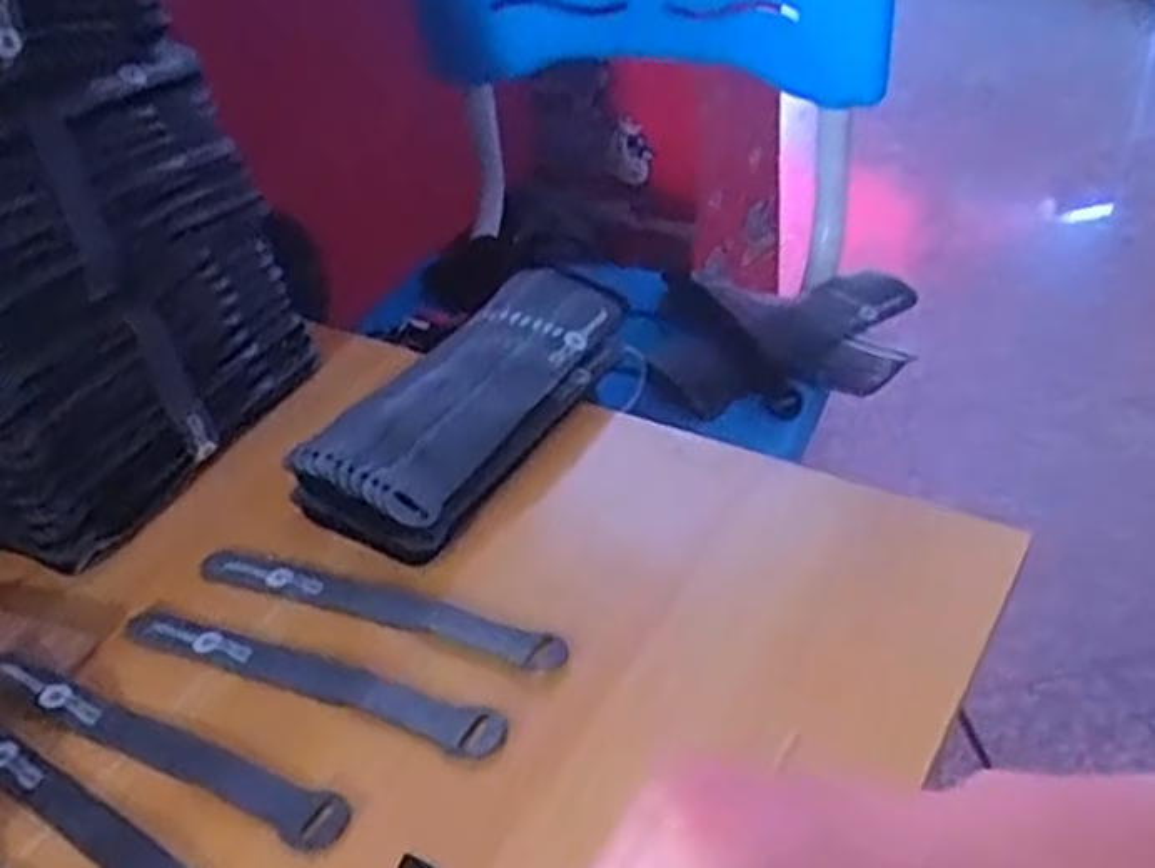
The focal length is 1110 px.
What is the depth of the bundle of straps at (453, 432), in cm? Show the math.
Edges: (334, 530), (582, 282)
True size ≈ 19.1 cm
Apparent size = √((582 - 334)² + (530 - 282)²) = 351 px
Distance from the camera = focal length · true size / apparent size = 1110 · 19.1 / 351 = 60.4 cm
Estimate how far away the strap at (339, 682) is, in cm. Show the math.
Edges: (129, 621), (502, 741)
True size ≈ 17.5 cm
Apparent size = √((502 - 129)² + (741 - 621)²) = 392 px
Distance from the camera = focal length · true size / apparent size = 1110 · 17.5 / 392 = 49.6 cm
